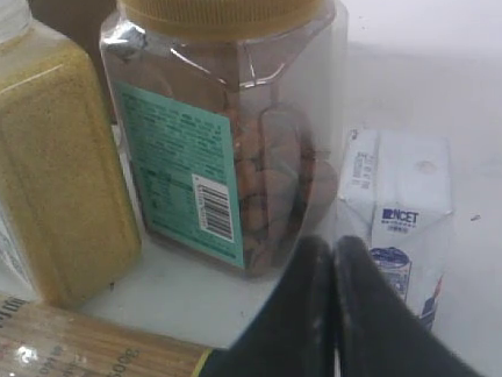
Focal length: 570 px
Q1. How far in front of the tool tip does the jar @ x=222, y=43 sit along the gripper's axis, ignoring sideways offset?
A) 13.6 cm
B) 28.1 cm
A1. A)

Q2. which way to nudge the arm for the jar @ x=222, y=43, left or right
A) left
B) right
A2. A)

